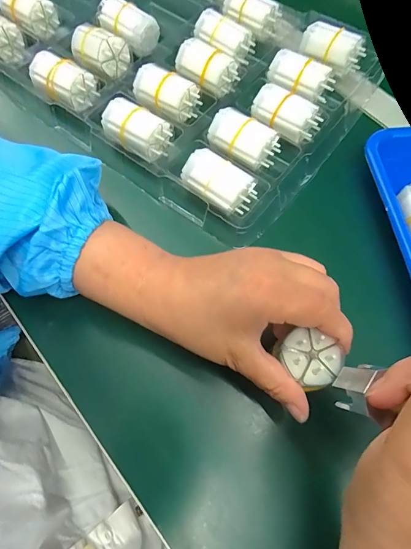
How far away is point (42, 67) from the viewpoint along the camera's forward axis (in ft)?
1.134

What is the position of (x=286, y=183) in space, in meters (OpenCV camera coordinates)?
(0.077, -0.085, 0.326)

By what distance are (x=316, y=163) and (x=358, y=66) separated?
12.8 centimetres

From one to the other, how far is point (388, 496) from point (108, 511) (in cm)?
26.9

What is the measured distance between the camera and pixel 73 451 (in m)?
0.327

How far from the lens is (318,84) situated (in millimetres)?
343

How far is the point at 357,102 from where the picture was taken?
37.0 cm

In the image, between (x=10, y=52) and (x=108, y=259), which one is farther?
(x=10, y=52)

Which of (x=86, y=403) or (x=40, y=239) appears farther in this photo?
(x=86, y=403)

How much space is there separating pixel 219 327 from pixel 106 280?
0.080m

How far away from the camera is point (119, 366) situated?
1.390 feet

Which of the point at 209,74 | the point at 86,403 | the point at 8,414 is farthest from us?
the point at 86,403

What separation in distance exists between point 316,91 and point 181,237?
0.661 ft

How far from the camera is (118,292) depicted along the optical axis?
224 mm

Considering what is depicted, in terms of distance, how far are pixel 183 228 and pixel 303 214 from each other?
0.115 metres

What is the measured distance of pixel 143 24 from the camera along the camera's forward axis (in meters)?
0.362

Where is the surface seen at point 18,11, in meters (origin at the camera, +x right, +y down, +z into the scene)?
(-0.202, -0.283, 0.373)

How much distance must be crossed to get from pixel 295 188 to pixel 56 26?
330 mm

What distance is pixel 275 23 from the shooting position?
0.393 metres

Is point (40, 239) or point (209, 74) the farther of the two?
point (209, 74)

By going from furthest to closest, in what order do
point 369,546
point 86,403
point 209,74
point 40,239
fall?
point 86,403 → point 209,74 → point 40,239 → point 369,546

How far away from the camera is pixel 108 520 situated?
0.996 ft

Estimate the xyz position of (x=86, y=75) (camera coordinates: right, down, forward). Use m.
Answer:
(-0.115, -0.192, 0.334)
